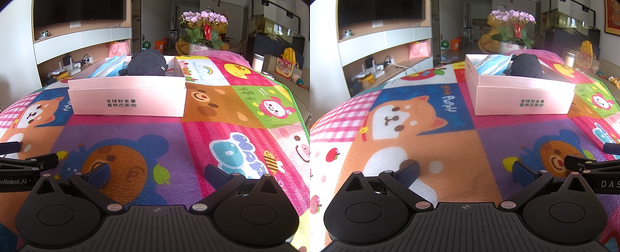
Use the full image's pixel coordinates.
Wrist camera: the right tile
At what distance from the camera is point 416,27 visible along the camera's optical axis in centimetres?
151.5

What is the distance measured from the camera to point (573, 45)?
4.805 ft

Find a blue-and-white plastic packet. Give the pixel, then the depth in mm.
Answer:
(491,61), 265 mm

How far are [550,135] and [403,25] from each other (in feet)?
6.673

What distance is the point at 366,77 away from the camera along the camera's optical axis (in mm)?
1063

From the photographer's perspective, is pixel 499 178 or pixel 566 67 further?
pixel 566 67

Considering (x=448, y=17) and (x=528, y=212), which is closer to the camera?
(x=528, y=212)

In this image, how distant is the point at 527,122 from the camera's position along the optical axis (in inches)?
8.75

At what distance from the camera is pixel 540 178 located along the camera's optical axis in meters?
0.081

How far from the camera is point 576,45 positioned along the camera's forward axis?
4.715 feet

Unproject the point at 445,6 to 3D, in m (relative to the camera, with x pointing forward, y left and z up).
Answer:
(2.691, 0.484, 3.063)

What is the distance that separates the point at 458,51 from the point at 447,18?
3.382ft

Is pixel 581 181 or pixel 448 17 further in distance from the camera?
pixel 448 17

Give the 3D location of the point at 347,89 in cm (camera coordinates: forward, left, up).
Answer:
(80.0, 87.9, 29.3)

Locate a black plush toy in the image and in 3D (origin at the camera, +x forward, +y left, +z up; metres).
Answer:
(525, 66), at (0.267, -0.128, 0.130)

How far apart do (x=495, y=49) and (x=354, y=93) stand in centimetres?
162.1

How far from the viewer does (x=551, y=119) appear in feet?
0.756

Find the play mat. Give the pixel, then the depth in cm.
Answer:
(425,124), 21.8 cm

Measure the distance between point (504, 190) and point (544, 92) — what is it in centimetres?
17.4

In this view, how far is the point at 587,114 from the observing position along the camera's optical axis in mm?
266

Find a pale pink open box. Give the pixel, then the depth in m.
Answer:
(523,101), 0.222 m
